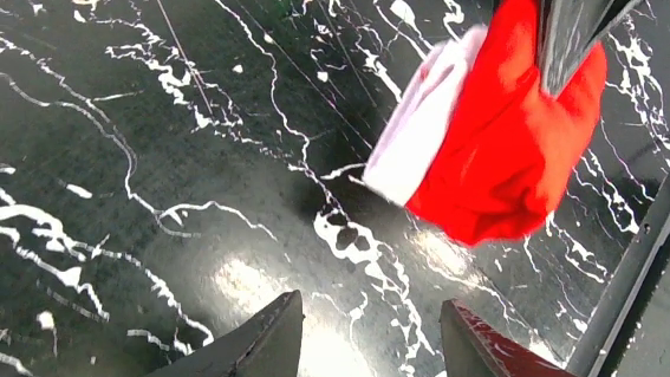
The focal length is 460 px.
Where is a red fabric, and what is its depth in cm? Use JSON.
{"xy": [515, 140], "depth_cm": 17.2}
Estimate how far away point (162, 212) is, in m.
0.226
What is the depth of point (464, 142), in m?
0.183
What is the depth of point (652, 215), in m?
0.420
